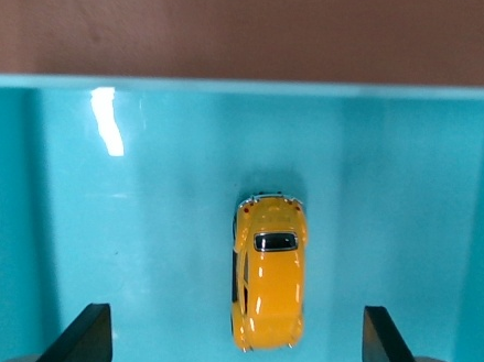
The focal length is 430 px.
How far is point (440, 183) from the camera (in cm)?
30.2
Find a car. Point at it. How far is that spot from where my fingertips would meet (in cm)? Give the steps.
Where the fingertips would meet: pixel (239, 314), depth ≈ 16.4 cm
Car: pixel (268, 273), depth ≈ 24.6 cm
Forward = object depth − fingertip depth = 24.6 − 16.4 = 8.2 cm
Right of the fingertips ≈ 1.2 cm
Down from the fingertips ≈ 0.7 cm
Distance = √(forward² + right² + down²) = √(8.2² + 1.2² + 0.7²) = 8.3 cm
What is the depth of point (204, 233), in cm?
27.8
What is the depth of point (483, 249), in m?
0.308
